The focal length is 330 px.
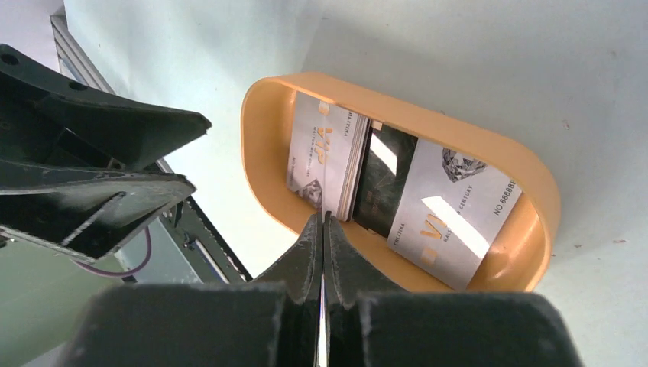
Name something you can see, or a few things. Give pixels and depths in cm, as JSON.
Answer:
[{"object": "orange oval tray", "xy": [489, 145], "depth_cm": 13.8}, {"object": "dark card", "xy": [382, 180], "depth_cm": 20.3}]

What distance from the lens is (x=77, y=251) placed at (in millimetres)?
188

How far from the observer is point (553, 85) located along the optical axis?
0.140 meters

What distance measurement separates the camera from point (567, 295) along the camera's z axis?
0.166 meters

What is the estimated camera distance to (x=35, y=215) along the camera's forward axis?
0.175m

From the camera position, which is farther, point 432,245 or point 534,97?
point 432,245

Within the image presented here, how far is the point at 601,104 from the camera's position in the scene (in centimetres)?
13.2

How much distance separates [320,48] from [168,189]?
0.127m

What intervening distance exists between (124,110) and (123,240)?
0.260 ft

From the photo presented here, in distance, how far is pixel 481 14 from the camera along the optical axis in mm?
148

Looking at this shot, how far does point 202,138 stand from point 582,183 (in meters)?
0.326

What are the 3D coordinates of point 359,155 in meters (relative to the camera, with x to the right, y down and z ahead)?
(0.020, -0.017, 0.204)

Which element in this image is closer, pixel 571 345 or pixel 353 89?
pixel 571 345

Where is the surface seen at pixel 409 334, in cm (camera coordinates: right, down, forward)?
(0.8, 1.4, 3.0)

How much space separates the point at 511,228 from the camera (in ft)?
0.532

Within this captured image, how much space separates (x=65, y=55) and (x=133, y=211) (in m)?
0.555

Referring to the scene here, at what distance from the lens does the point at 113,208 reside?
184 mm

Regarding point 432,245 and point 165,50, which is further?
point 165,50
